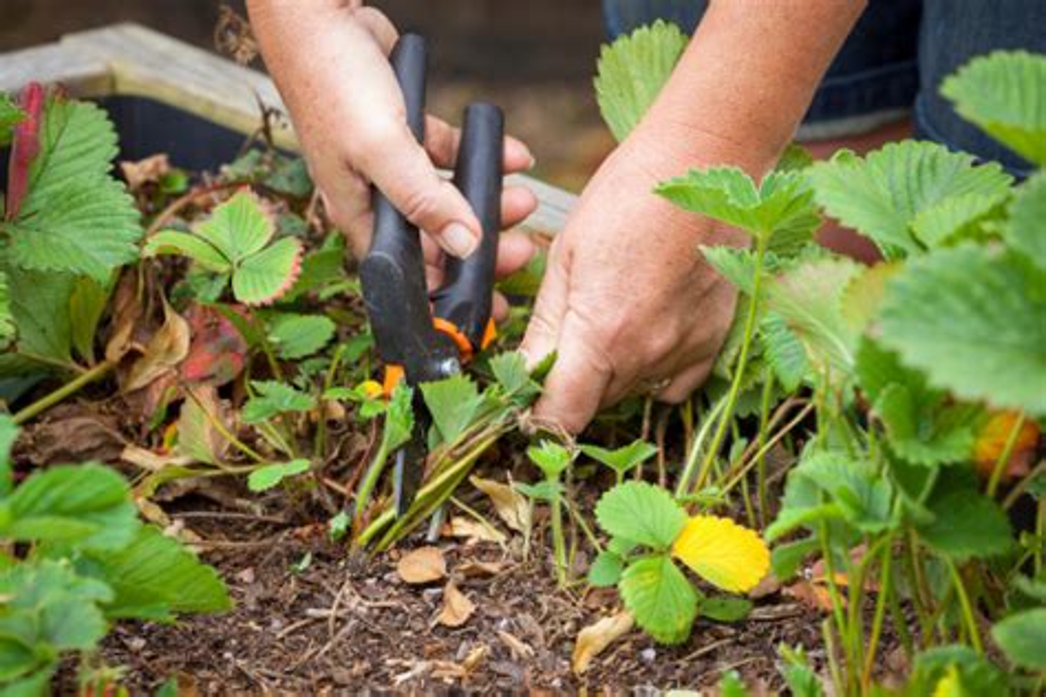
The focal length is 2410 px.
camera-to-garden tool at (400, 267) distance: 1021 millimetres
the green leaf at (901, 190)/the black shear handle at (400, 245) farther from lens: the black shear handle
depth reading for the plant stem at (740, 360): 991 millimetres
